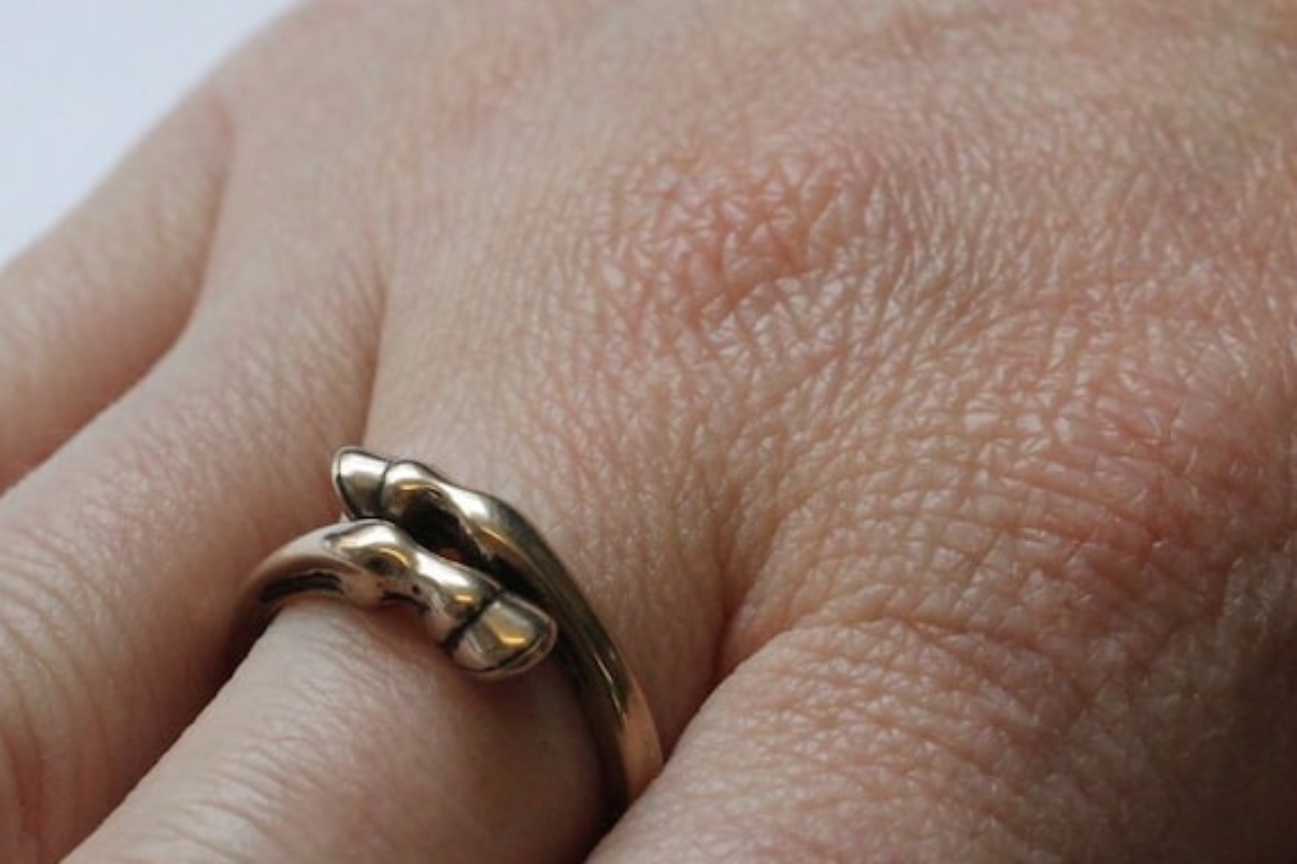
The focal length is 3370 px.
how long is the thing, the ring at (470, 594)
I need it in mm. 20
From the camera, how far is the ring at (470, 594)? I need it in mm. 160
